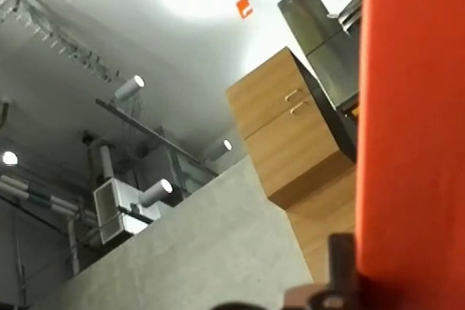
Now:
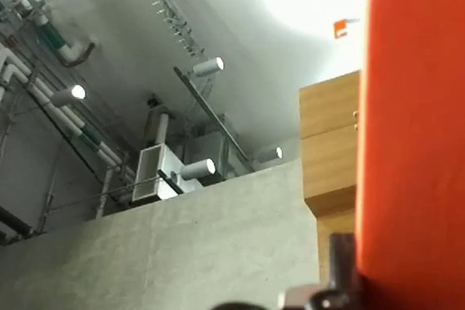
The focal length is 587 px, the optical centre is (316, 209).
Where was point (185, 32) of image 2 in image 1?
[93, 62]
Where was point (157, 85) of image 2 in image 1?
[85, 121]
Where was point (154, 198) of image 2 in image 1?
[124, 234]
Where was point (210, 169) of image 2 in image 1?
[167, 188]
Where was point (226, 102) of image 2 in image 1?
[159, 113]
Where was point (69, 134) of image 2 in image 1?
[16, 200]
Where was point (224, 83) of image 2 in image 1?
[150, 97]
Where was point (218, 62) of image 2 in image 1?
[137, 80]
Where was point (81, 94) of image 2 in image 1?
[13, 159]
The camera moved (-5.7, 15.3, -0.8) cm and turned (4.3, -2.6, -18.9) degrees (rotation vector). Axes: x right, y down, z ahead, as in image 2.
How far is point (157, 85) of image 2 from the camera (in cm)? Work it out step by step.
In image 1: (85, 121)
Lens distortion: small
Corrected for the turn = (85, 121) rotated by (-4.3, 2.6, 18.9) degrees = (150, 102)
Disparity in y = 102 - 85 = 17 px
Pixels from centre = 102 - 209 = -107 px
Depth = (focal length * move down - pixels from centre * move ahead) / disparity = (587 * 15.3 - (-107) * (-0.8)) / 17 = (8981.1 - 85.6) / 17 = 8895.5 / 17 = 523.3 cm
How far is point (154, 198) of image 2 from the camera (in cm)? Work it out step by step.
In image 1: (124, 234)
Lens distortion: small
Corrected for the turn = (124, 234) rotated by (-4.3, 2.6, 18.9) degrees = (147, 218)
Disparity in y = 218 - 198 = 20 px
Pixels from centre = 218 - 209 = 9 px
Depth = (focal length * move down - pixels from centre * move ahead) / disparity = (587 * 15.3 - 9 * (-0.8)) / 20 = (8981.1 - (-7.2)) / 20 = 8988.3 / 20 = 449.4 cm
